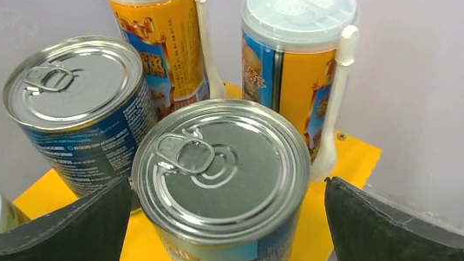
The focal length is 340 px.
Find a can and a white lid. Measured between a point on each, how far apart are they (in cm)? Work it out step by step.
Can: pixel (77, 96), depth ~ 20.4 cm
White lid: pixel (298, 11), depth ~ 18.1 cm
Difference in the image plane ~ 13.6 cm
Depth difference = 20.4 - 18.1 = 2.3 cm
Distance = sqrt(difference in the image plane**2 + depth difference**2) = sqrt(13.6**2 + 2.3**2) = 13.8 cm
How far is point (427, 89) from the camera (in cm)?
44.9
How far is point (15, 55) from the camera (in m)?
0.564
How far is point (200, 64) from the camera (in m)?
0.278
